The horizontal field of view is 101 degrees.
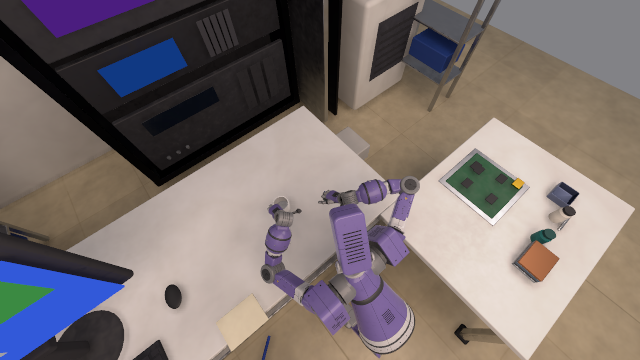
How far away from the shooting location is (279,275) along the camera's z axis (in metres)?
1.218

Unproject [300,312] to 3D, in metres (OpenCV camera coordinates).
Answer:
(-0.149, 1.015, 2.017)

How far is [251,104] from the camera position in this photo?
252.7cm

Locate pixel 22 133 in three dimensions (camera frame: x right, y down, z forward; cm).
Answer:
(-251.3, -39.3, 222.4)

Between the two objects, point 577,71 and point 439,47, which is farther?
point 577,71

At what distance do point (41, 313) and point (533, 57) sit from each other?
15.972 feet

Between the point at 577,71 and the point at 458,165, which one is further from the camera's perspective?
the point at 577,71

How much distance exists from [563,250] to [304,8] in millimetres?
2340

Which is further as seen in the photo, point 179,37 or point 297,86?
point 297,86

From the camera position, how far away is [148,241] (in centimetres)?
155.6

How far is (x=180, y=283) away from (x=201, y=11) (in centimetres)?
169.9

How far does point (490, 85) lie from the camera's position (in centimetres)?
314.2

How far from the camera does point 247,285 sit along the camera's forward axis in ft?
4.671

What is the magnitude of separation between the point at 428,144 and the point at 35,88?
3466 millimetres

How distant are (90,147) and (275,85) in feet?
6.486

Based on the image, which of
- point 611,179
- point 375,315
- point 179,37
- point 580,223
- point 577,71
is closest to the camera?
point 375,315

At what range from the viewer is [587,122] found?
2.837 metres

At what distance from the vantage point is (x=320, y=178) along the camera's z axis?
5.689 feet

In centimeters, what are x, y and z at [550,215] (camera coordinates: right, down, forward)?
(135.9, 20.9, 155.2)

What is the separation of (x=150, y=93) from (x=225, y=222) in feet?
4.725

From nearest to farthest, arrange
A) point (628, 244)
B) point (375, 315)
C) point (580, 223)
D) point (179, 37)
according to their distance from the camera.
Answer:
point (375, 315) → point (580, 223) → point (179, 37) → point (628, 244)

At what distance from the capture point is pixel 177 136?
2.264m

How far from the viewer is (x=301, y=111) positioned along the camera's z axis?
202.4 cm
